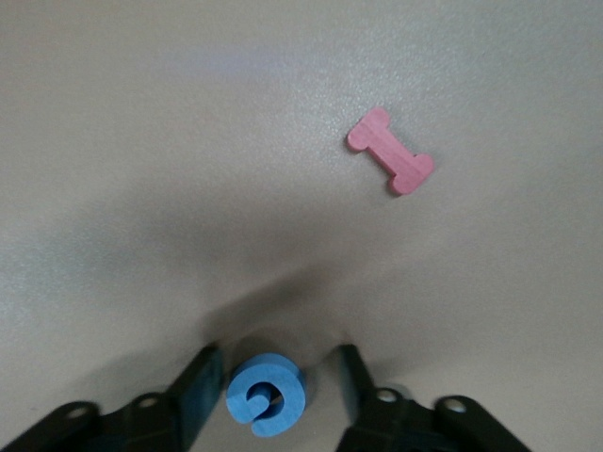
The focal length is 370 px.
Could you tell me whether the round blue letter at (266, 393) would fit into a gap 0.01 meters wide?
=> no
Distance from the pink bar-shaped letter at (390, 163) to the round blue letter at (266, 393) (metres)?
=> about 0.101 meters
